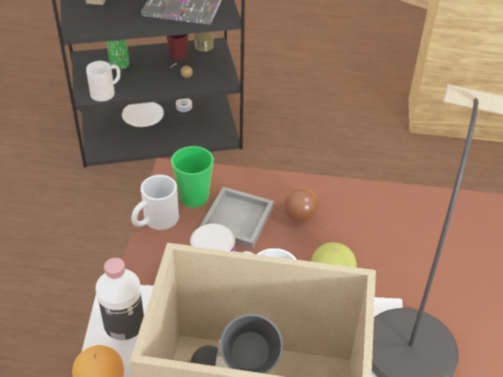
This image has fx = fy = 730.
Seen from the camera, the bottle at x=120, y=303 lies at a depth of 3.6 feet.
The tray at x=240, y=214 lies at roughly 4.6 feet from the camera.
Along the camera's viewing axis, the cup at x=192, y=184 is 4.5 feet out.
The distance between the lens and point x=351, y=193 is 4.8 feet.
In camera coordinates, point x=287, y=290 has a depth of 3.5 feet.
